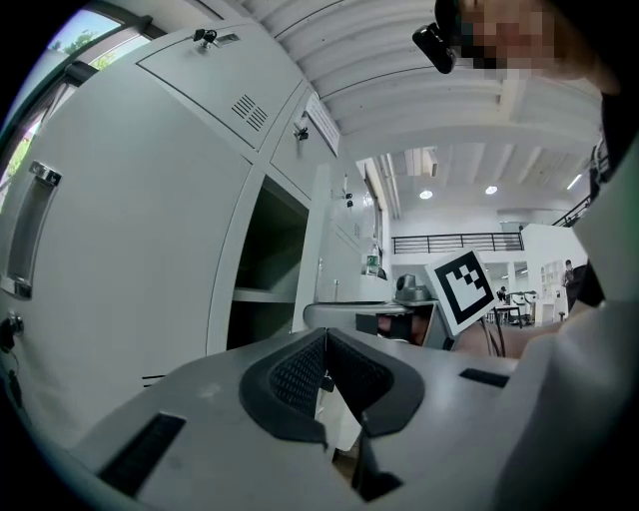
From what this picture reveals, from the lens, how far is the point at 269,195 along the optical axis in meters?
0.296

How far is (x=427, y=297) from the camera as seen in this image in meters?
0.121

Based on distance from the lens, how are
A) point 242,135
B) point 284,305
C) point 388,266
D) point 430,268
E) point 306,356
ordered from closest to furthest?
point 306,356 < point 430,268 < point 242,135 < point 284,305 < point 388,266

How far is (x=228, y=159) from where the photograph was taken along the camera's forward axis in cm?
17.9

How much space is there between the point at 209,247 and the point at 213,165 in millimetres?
112

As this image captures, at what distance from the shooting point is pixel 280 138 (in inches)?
10.62

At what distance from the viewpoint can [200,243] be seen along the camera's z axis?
0.154 metres

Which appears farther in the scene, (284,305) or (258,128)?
(284,305)

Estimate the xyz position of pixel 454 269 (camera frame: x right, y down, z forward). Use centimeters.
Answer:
(11.6, 1.3, 10.7)

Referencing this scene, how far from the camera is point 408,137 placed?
3.749 ft

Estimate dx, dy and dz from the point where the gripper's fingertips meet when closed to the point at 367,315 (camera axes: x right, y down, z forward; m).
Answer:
(0.034, 0.003, 0.020)

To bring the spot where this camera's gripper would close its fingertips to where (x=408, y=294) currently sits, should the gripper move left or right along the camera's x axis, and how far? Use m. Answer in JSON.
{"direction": "right", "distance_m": 0.083}

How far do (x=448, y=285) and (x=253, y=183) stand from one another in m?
0.288

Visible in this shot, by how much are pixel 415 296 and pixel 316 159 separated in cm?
42.5

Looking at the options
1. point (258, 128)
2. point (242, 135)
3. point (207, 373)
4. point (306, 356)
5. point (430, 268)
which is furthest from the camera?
point (258, 128)

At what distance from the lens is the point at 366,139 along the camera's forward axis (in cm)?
134.4

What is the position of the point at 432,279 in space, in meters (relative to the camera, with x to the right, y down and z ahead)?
(0.092, 0.021, 0.109)

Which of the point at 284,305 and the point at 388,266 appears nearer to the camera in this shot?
the point at 284,305

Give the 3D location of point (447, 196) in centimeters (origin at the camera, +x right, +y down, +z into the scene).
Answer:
(509.8, -239.8, 487.3)

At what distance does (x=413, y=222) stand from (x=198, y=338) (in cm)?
726.4

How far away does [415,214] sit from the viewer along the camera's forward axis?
590.5cm

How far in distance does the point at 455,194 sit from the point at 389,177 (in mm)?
2952

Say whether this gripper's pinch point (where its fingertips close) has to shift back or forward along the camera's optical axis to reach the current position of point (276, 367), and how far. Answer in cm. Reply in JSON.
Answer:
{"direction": "back", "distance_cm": 5.5}

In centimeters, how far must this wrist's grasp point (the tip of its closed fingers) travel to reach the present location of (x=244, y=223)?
19.0

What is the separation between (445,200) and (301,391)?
24.575 ft

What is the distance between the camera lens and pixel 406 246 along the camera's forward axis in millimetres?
6047

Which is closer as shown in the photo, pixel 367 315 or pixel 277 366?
pixel 277 366
